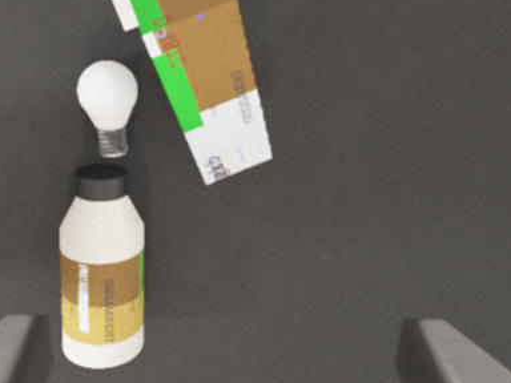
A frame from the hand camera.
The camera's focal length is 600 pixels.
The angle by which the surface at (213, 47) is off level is 38 deg.
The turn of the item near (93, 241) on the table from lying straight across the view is 86 deg.
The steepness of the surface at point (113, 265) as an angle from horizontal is 18 deg.
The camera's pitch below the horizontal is 66 deg.
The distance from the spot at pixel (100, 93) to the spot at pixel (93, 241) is 81 mm.
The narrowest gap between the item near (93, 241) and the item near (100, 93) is 8 mm.
